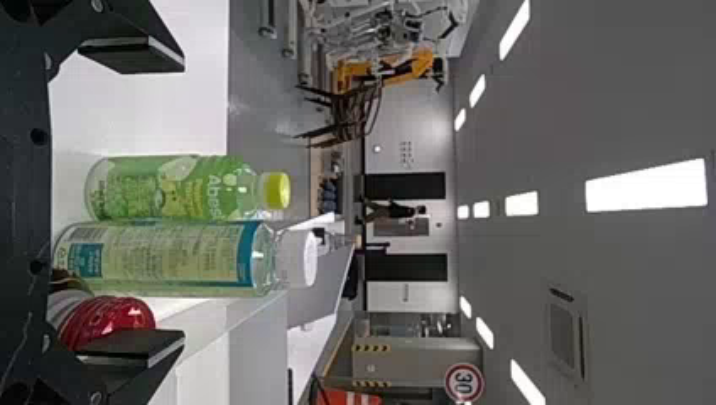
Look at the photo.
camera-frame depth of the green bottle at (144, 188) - 27 cm.
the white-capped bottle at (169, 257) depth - 24 cm.
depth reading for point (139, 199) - 27 cm.
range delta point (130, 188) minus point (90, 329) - 10 cm.
